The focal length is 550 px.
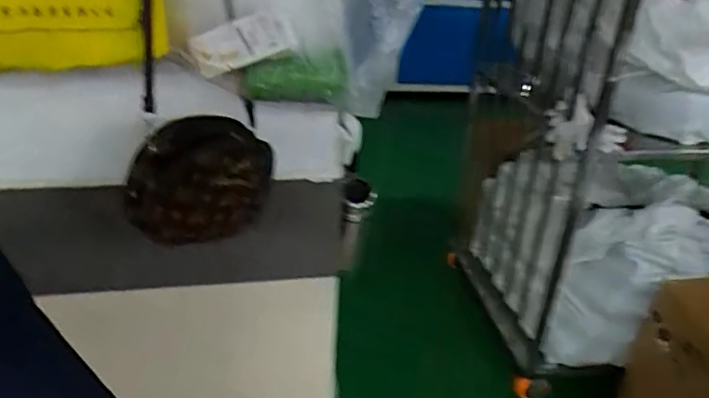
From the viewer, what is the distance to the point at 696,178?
1.495 m

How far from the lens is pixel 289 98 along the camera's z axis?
2.448 feet

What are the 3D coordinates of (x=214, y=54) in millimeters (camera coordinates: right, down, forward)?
(-187, -193, 739)

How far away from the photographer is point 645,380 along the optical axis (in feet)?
5.392

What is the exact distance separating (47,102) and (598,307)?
152.1 cm

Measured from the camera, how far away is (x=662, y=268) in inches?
60.33

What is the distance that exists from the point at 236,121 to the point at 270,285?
1.092 ft

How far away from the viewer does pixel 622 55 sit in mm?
1216

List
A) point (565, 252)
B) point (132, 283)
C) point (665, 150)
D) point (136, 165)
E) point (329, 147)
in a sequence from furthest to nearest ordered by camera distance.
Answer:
point (565, 252) > point (665, 150) > point (132, 283) > point (329, 147) > point (136, 165)

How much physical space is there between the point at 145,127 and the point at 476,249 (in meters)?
1.634

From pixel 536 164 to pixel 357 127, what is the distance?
3.468ft

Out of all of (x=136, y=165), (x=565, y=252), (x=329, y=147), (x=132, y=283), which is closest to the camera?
(x=136, y=165)

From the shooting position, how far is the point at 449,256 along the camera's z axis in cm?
233.1

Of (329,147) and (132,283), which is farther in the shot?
(132,283)

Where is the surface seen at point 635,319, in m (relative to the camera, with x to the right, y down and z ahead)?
(0.815, 0.350, 1.606)

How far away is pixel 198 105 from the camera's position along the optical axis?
767 mm

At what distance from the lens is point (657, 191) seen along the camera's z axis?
158.2 centimetres

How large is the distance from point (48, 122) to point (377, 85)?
43.2 centimetres

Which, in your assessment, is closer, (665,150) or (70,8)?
(70,8)

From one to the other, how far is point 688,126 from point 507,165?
692mm

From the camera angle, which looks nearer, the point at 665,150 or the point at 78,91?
the point at 78,91

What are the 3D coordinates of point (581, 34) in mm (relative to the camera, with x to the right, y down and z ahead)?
(573, -413, 1392)

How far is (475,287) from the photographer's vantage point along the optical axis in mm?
2116
